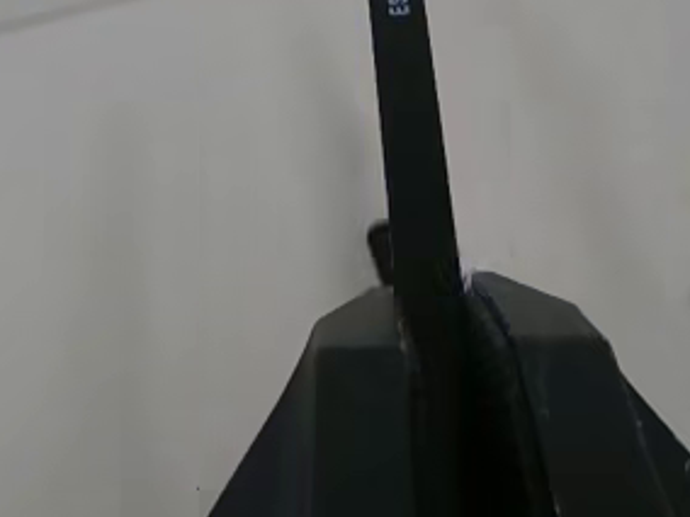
Given the spot at (x=300, y=275) and the tweezers at (x=404, y=98), the farther one from the lens is the spot at (x=300, y=275).
The camera depth at the spot at (x=261, y=299) is 0.15 m.
From the viewpoint of this photo, the spot at (x=86, y=282) is 0.16 m away.
Depth comparison of the spot at (x=163, y=243) and the spot at (x=482, y=307): the farther is the spot at (x=163, y=243).
Seen from the camera, the spot at (x=654, y=353) lies at a depth of 0.14 m.
The camera sees the spot at (x=431, y=304) at a depth of 0.09 m.
